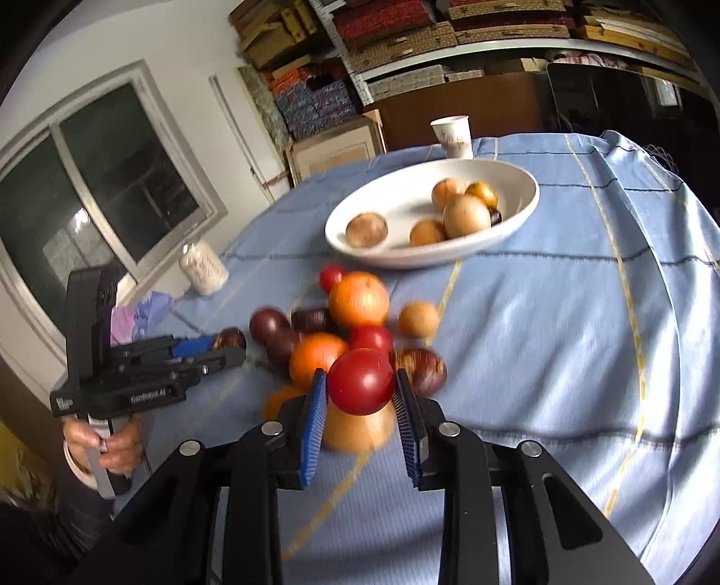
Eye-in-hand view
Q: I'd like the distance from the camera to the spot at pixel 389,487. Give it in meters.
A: Somewhere near 0.131 m.
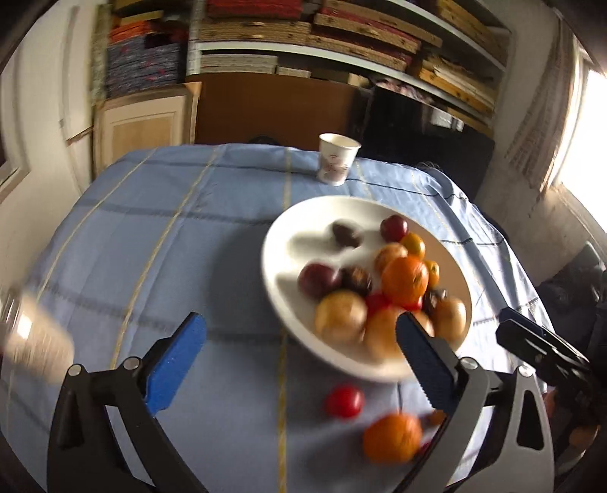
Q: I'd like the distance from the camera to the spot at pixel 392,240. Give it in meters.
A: Somewhere near 0.299 m.
